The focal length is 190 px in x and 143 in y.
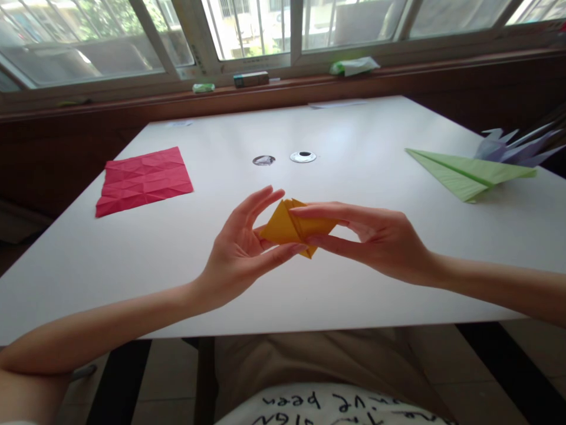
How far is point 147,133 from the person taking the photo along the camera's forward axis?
2.167ft

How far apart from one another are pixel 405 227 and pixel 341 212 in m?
0.046

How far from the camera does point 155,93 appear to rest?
2.243 feet

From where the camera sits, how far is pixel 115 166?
48.8cm

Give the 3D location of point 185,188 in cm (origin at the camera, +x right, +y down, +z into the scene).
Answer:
(-22.4, -7.1, 41.1)

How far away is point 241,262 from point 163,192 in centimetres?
36.6

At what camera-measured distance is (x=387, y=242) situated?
0.477ft

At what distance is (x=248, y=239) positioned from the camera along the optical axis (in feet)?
0.607

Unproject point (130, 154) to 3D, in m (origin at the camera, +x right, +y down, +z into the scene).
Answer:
(-0.514, -0.259, 0.591)

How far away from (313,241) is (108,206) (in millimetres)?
472

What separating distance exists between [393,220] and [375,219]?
11mm

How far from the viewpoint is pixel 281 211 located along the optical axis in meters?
0.158

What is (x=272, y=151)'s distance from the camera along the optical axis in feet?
3.395

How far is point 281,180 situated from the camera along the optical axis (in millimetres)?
1208

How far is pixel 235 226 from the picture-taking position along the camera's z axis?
0.162m

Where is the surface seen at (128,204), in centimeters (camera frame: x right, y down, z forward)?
(-34.1, -2.4, 38.5)
